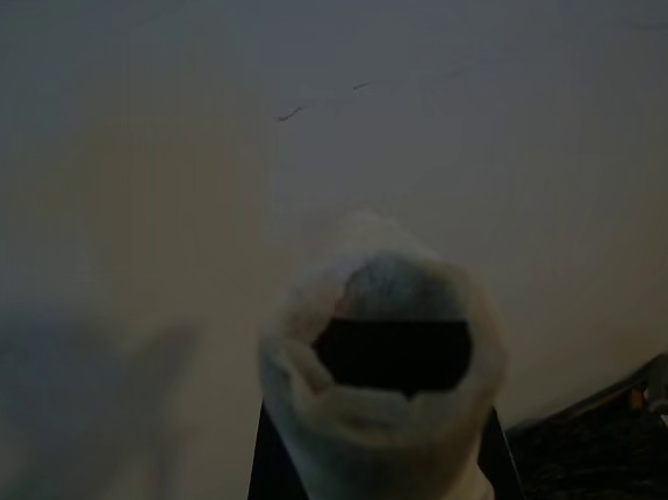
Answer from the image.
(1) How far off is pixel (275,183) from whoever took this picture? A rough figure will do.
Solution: ~0.24 m
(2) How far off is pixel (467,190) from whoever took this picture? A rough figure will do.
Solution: ~0.31 m
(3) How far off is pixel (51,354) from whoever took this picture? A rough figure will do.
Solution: ~0.25 m
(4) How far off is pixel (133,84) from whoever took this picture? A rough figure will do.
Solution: ~0.19 m
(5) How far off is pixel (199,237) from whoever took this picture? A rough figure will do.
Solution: ~0.25 m
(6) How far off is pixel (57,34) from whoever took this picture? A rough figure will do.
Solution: ~0.17 m
